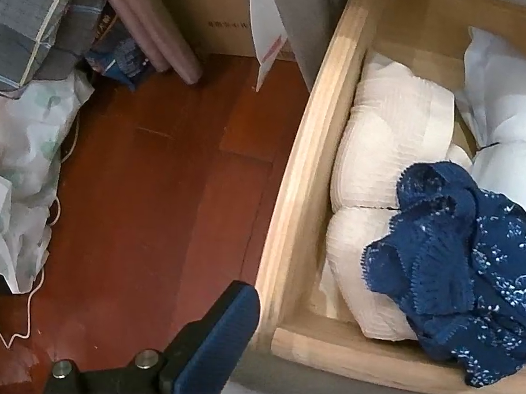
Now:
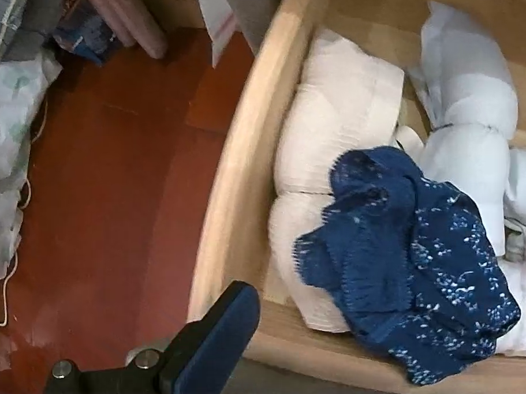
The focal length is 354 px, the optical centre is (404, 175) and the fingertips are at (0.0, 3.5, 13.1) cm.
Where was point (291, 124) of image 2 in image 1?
[348, 143]
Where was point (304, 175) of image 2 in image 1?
[363, 190]
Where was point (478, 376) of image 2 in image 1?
out of view
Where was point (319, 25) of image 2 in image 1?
[369, 49]
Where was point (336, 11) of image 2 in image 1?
[381, 38]
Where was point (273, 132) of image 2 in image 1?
[331, 150]
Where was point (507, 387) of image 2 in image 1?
out of view
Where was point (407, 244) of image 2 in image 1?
[468, 251]
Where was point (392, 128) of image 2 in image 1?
[447, 145]
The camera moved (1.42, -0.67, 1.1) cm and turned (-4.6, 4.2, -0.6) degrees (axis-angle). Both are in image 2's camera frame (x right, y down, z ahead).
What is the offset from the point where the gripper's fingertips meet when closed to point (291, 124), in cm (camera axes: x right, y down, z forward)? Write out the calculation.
Same point in image 1: (348, 143)
Lens distortion: too large to triangulate
Depth by eye: about 16.9 cm
Right of the camera: about -5.7 cm
Down from the camera: about -2.6 cm
Offset = (right, down, depth) - fingertips = (-5.7, -2.6, 16.9) - (0.0, 3.5, 13.1) = (-5.7, -6.1, 3.8) cm
Between the fingers? no
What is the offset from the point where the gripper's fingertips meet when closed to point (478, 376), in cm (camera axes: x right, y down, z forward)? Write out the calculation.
Same point in image 1: out of view, so can't triangulate
Depth by eye: about 14.3 cm
Right of the camera: about 3.4 cm
Down from the camera: about 9.3 cm
Offset = (right, down, depth) - fingertips = (3.4, 9.3, 14.3) - (0.0, 3.5, 13.1) = (3.4, 5.8, 1.2) cm
Between the fingers? no
